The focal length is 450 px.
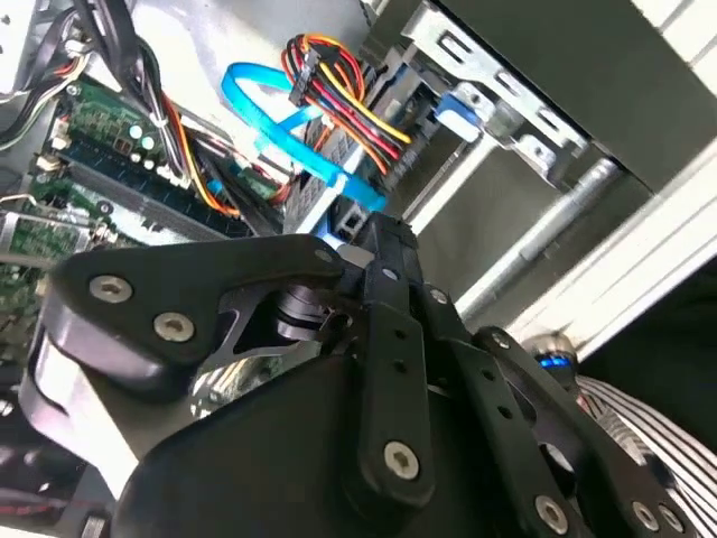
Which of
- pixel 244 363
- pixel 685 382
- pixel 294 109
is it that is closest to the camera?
pixel 294 109

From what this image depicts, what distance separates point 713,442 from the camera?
0.497m

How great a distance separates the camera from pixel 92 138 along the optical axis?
0.980ft

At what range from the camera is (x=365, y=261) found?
12.6 centimetres

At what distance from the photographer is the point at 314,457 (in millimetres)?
66

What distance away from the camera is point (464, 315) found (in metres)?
0.212

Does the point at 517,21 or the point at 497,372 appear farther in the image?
the point at 517,21

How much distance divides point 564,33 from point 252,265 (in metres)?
0.123

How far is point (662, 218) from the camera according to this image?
1.290ft

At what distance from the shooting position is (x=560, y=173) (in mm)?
175

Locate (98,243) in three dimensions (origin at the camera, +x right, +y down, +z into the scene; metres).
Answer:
(-0.200, -0.018, 0.341)

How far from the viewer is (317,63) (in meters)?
0.161

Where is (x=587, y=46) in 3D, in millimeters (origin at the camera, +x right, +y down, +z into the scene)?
(75, -71, 142)

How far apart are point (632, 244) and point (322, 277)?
400 mm

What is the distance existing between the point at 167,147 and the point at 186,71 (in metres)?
0.077

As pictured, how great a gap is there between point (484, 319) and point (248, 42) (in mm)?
231

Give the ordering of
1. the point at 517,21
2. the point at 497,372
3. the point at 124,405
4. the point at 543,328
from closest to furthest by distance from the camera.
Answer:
the point at 124,405 → the point at 497,372 → the point at 517,21 → the point at 543,328

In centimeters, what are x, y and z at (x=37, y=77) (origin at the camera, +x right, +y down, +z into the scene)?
(-15.9, -9.5, 22.0)

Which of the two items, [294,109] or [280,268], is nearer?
[280,268]

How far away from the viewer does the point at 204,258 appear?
89mm

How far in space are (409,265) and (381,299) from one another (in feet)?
0.112

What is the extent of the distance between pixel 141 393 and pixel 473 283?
6.64 inches

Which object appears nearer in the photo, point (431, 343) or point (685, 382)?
point (431, 343)
